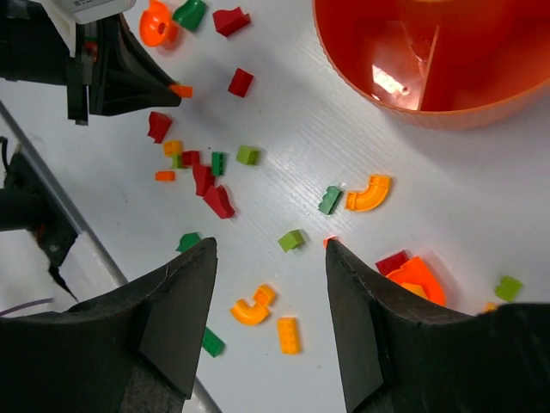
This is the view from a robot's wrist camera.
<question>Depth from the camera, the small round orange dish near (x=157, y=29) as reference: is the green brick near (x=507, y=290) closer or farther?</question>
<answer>closer</answer>
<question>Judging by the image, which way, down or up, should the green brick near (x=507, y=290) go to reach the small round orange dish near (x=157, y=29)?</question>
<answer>up</answer>
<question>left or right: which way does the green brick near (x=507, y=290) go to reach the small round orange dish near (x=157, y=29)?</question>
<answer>left</answer>
